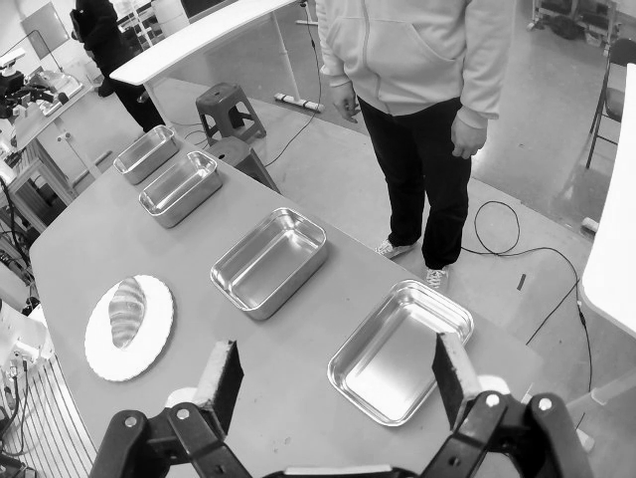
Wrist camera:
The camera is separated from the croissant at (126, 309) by 0.586 meters.
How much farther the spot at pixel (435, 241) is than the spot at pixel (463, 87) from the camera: 0.671 meters.
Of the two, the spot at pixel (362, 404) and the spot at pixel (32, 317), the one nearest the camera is the spot at pixel (362, 404).
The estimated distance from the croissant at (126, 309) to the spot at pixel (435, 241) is 1.103 meters.
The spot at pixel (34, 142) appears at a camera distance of 1.940 meters.
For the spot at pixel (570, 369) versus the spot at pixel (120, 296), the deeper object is the spot at pixel (570, 369).
